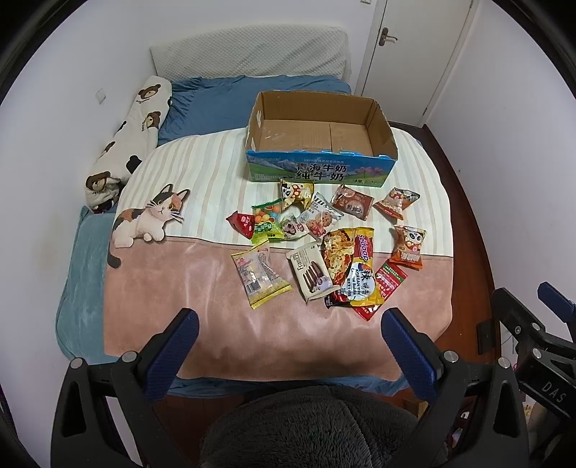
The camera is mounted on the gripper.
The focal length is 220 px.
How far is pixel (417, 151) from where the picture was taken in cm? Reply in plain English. It's about 57.6 cm away.
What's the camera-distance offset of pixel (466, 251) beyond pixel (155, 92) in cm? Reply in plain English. It's 25.1 cm deeper.
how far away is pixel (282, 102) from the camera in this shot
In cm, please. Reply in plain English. 52.0 cm, roughly.
